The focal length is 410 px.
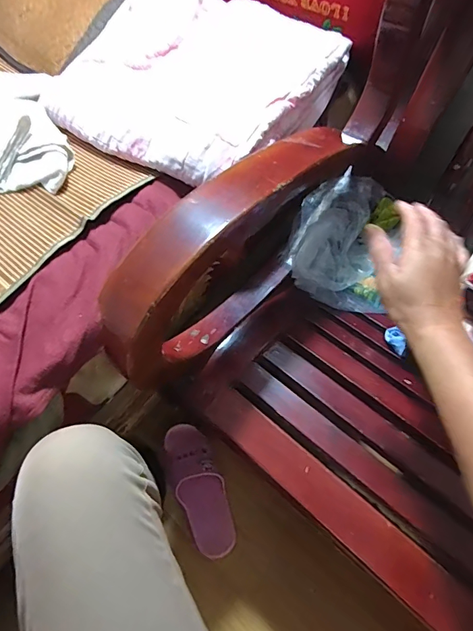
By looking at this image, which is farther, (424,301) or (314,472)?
(314,472)

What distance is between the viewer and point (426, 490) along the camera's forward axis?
1.635 feet

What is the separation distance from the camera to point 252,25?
0.681 meters

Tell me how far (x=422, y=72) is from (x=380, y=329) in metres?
0.399

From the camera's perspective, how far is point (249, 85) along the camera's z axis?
60.5 centimetres

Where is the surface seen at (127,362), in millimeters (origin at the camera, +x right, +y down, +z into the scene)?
(-118, 50, 438)

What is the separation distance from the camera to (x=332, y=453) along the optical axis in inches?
21.56

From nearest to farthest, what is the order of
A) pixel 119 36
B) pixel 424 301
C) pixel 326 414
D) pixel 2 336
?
pixel 424 301 < pixel 2 336 < pixel 326 414 < pixel 119 36

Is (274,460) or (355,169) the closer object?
(274,460)

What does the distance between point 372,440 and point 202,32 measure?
0.716 meters

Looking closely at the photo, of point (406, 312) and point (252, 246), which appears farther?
point (252, 246)

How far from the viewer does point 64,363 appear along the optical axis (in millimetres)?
502

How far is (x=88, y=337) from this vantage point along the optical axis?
0.512 metres

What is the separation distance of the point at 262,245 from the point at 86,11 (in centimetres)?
59.5

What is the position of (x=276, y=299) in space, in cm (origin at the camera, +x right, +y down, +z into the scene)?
(6.4, -2.6, 66.8)

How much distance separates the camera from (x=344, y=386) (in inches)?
23.33

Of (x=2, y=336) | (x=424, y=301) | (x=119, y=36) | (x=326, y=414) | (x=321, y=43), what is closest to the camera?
(x=424, y=301)

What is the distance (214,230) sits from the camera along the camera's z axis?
16.92 inches

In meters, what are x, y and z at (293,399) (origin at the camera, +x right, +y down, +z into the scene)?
(0.078, 0.117, 0.577)

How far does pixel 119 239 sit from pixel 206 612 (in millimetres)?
635

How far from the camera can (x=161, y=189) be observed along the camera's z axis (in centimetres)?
61.1

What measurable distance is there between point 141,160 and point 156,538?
0.503 metres

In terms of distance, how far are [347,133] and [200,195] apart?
30.5 centimetres
